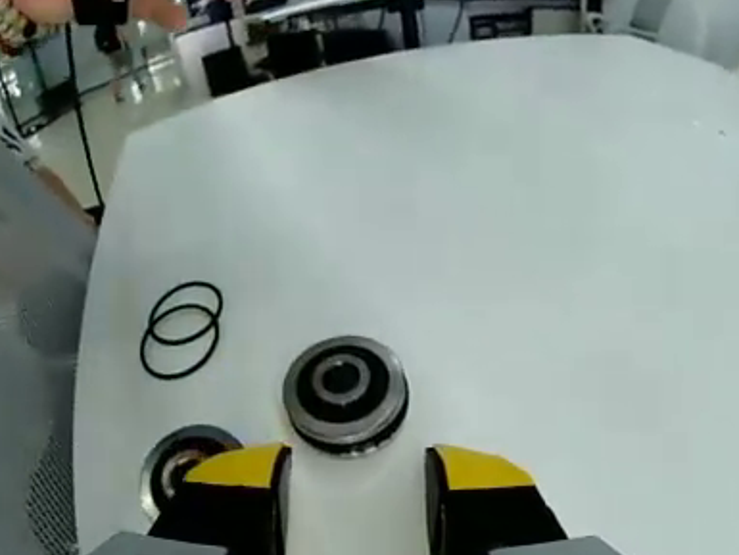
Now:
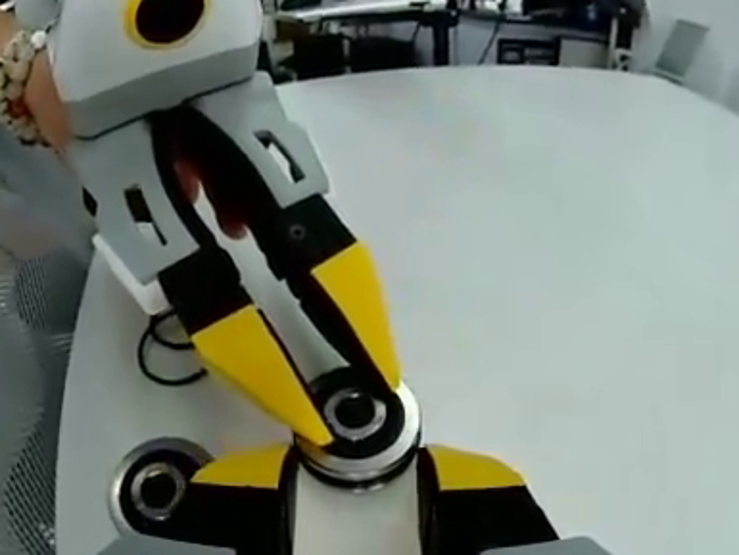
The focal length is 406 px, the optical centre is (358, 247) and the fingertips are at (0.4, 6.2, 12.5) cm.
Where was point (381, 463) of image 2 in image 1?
[370, 423]
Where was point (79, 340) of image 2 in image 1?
[85, 349]
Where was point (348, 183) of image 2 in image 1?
[330, 176]
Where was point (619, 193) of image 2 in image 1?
[595, 150]
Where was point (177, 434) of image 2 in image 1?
[197, 422]
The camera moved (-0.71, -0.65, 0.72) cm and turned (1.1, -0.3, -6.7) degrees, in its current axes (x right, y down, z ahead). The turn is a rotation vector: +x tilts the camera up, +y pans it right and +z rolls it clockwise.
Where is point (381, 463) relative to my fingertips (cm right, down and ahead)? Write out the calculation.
In image 1: (370, 423)
Lens distortion: too large to triangulate
Depth by eye ≈ 10.9 cm
Right of the camera ≈ 0.7 cm
Down from the camera ≈ 6.4 cm
Offset = (right, down, depth) − fingertips = (0.7, 6.4, 10.9) − (0.4, 6.2, 12.5) = (0.3, 0.2, -1.6) cm
Between the fingers? yes
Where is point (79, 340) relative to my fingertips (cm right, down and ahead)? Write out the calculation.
In image 1: (85, 349)
Lens distortion: too large to triangulate
Depth by eye ≈ 16.7 cm
Right of the camera ≈ -14.2 cm
Down from the camera ≈ 4.8 cm
Offset = (right, down, depth) − fingertips = (-14.2, 4.8, 16.7) − (0.4, 6.2, 12.5) = (-14.6, -1.4, 4.2) cm
Between the fingers? no
